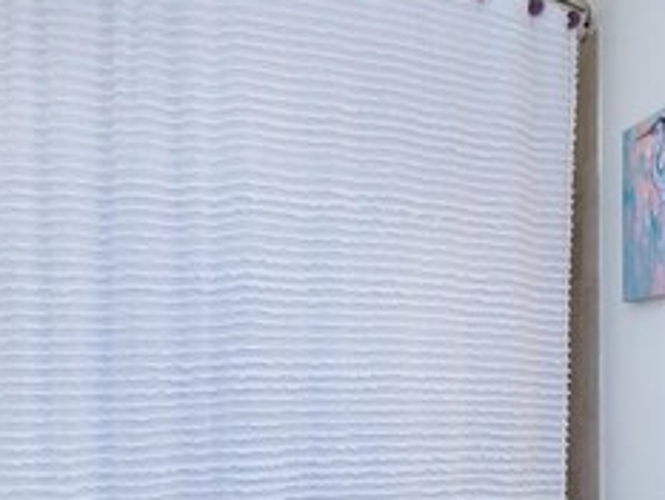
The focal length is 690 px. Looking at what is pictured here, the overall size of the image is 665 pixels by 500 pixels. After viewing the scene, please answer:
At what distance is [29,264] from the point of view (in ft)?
4.86

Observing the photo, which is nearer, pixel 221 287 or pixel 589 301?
pixel 221 287

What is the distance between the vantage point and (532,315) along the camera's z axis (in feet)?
5.37

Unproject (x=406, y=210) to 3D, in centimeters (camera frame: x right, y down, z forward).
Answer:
(18, -8, 160)

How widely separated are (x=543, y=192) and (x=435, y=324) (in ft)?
1.48

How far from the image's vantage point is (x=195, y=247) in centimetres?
152

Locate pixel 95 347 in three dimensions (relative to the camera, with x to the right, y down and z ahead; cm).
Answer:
(-46, 21, 146)

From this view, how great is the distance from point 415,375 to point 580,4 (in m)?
1.04

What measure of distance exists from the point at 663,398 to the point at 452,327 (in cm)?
50

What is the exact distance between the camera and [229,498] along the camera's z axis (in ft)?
4.66

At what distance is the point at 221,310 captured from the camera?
1495 millimetres

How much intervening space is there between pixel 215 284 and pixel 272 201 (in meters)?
0.21

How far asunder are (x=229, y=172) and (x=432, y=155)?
0.45 m

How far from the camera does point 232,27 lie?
5.31ft

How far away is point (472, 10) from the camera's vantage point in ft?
5.72

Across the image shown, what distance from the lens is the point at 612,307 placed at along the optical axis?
164cm

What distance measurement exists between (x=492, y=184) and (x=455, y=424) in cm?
58

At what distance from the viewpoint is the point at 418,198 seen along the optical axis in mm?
1615

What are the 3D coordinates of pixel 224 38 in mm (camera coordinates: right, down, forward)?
(-201, -414, 1615)
